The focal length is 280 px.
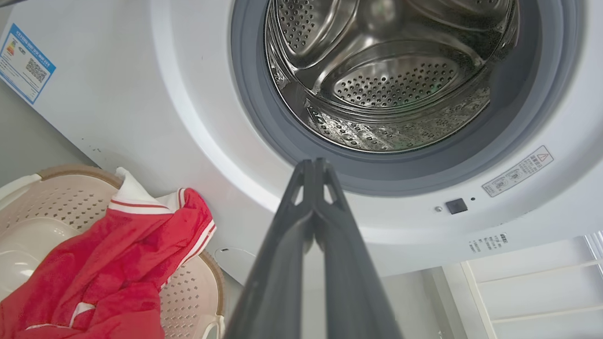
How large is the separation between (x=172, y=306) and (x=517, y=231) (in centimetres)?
52.0

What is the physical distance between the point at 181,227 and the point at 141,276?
9.1 cm

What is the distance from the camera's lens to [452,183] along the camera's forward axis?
353 millimetres

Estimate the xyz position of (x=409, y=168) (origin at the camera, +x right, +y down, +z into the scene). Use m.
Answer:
(0.149, -0.002, 0.388)

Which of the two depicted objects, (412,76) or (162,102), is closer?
(162,102)

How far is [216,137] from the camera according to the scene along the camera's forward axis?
0.400m

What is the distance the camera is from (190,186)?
453mm

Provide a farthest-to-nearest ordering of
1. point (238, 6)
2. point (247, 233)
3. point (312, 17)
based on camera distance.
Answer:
point (312, 17), point (247, 233), point (238, 6)

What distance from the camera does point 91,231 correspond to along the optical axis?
39.4cm

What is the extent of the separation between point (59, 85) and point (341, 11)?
1.728 ft

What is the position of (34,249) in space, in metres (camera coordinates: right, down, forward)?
(-0.371, 0.111, 0.409)

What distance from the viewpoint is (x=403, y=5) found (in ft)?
1.859

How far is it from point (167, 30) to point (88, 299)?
1.161 feet

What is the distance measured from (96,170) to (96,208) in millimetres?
84

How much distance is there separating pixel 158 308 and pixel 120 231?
12.4 cm

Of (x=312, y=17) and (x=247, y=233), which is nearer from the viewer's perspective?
(x=247, y=233)

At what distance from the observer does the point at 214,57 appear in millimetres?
329

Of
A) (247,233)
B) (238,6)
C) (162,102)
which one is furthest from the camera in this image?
(247,233)

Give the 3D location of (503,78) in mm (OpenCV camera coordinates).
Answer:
(233, -105, 306)

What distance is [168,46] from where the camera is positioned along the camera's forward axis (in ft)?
1.069

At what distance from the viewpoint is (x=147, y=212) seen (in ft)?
1.270

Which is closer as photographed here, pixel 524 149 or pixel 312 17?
pixel 524 149

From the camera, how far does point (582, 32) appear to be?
222mm
